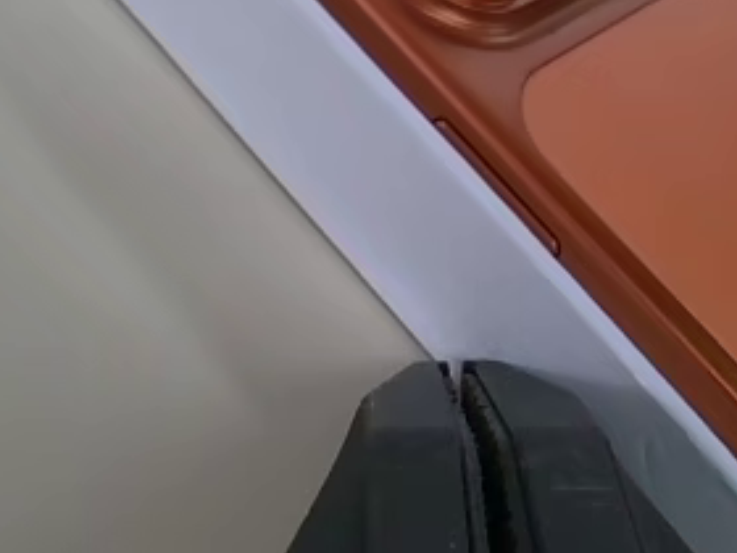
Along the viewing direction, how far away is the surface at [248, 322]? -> 10cm
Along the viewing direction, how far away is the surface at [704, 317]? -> 9cm
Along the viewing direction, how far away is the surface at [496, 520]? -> 7cm
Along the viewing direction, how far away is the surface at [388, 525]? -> 7cm
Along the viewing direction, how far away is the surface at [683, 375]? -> 9cm
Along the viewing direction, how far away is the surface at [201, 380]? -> 10cm
